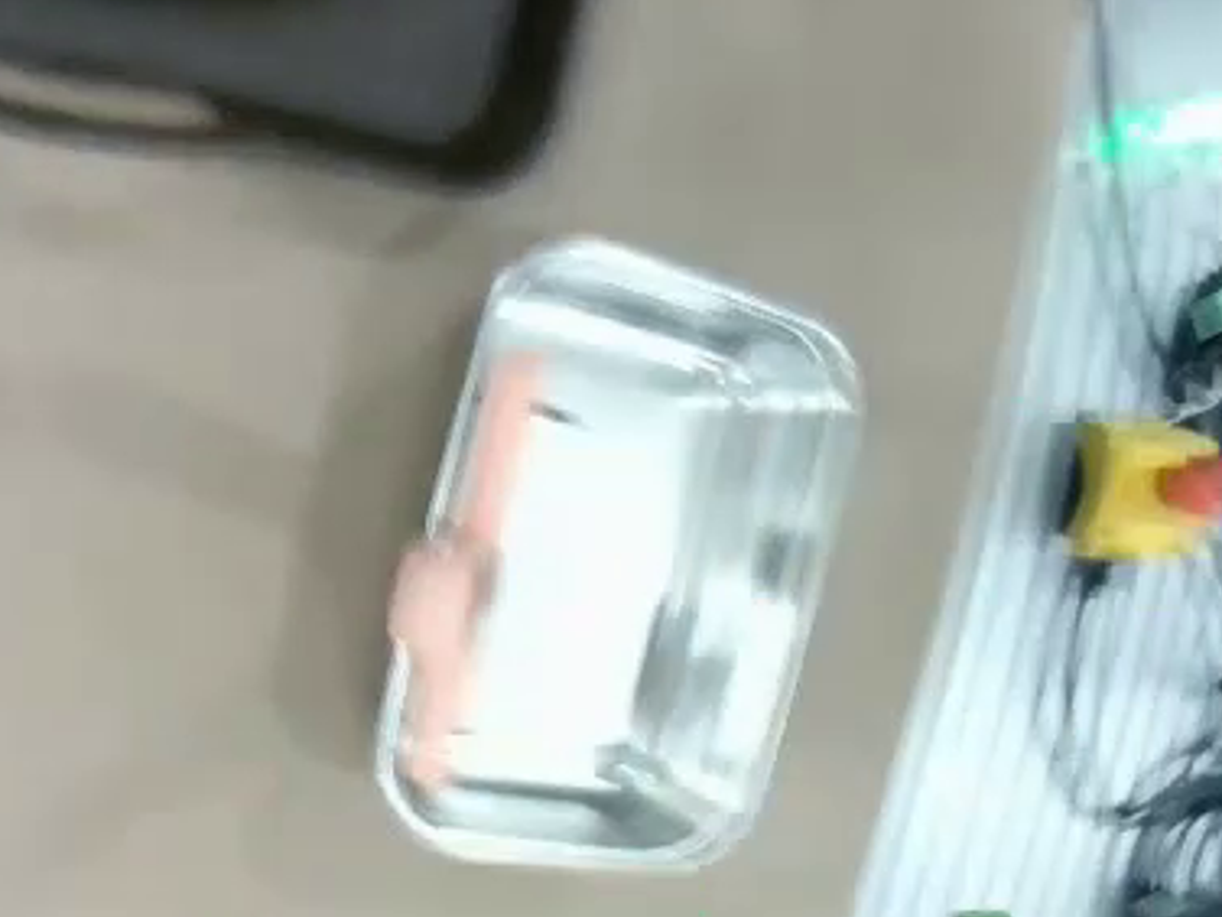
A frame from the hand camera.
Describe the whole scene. A shiny, rounded rectangular container sits on a beige surface, with a blurry pinkish shape along its left side. Part of a dark object with a rounded corner shows at the upper left. On the right is a pale ribbed surface with dark cables, a yellow and red object and a bright green-white glow.
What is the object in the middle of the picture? a shiny rectangular tray
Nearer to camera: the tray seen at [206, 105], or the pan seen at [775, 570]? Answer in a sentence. When the tray seen at [206, 105] and the pan seen at [775, 570] are compared by distance to the camera, the closer is the tray.
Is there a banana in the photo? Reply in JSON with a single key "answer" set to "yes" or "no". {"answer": "no"}
